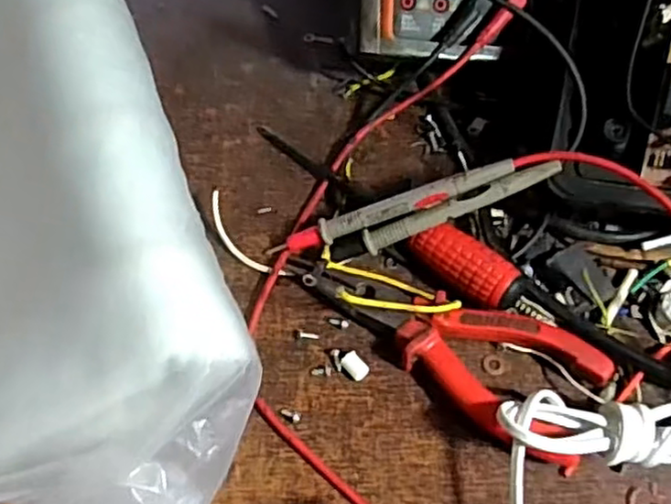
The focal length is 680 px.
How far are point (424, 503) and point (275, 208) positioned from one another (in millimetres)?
163

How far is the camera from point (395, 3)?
0.375m

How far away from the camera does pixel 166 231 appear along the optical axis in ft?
0.771

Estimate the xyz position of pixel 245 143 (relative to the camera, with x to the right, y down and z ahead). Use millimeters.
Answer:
(-51, -61, 385)

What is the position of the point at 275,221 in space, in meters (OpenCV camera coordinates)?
(-0.031, -0.016, 0.353)

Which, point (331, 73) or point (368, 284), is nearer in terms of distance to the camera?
point (368, 284)

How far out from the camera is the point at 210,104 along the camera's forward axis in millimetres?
402

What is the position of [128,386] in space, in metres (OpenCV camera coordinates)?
(-0.067, 0.044, 0.223)

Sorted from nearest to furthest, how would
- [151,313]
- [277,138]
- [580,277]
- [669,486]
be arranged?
[151,313], [669,486], [580,277], [277,138]

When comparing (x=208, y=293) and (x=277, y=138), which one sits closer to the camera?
(x=208, y=293)

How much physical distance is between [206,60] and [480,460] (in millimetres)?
287

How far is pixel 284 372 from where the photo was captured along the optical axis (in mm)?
305

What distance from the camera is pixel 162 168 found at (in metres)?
0.250

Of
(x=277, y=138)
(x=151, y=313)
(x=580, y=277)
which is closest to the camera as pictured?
(x=151, y=313)

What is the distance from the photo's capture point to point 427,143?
38.5cm

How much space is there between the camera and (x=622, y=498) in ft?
0.907

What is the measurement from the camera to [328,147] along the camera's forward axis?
383 mm

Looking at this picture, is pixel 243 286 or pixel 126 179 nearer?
pixel 126 179

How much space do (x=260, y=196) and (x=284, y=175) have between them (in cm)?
1.9

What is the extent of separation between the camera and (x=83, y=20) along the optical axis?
27.7 centimetres

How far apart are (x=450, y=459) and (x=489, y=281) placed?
7.8cm

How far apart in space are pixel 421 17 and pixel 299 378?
21.1 centimetres

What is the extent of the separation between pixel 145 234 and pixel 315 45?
0.791 feet
